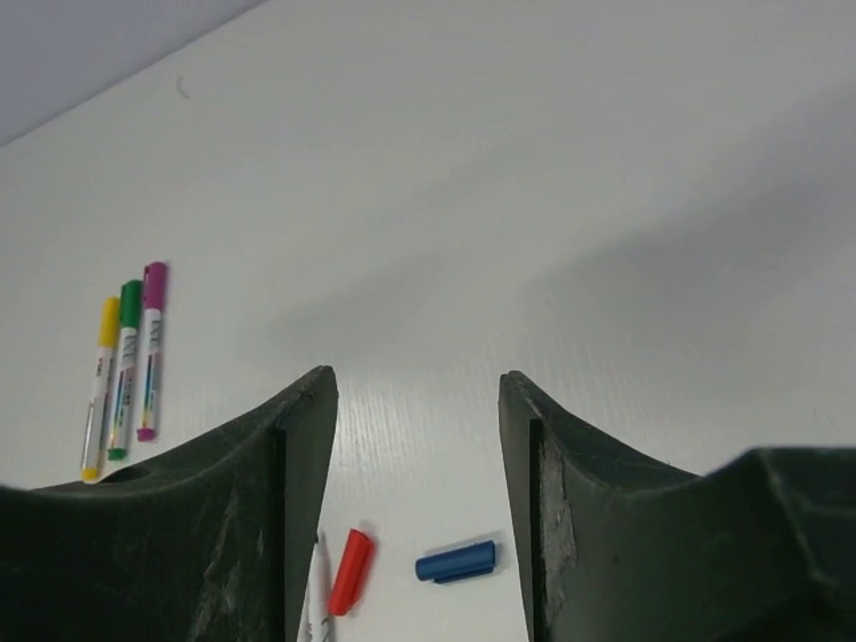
Is the purple cap near [155, 270] leftwards compared to the claw? (yes/no)
Yes.
Figure out the distance from the fingertips to the blue cap near [474, 561]. (in inches) A rough figure will do.
~6 inches.
So is the red cap near [357, 554] left of the fingers, or right of them?
Left.
Give the along-axis distance from the fingertip plane to the purple cap near [155, 270]. (in inches) A rough figure will do.
~8 inches.
